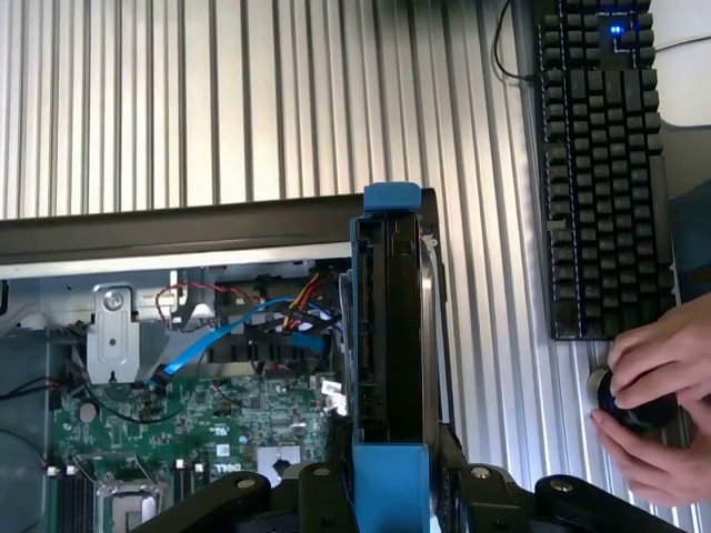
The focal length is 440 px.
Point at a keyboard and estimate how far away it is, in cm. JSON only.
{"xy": [608, 238], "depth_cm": 44.3}
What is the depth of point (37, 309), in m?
0.394
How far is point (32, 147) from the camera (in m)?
0.530
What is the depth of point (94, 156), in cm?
52.3
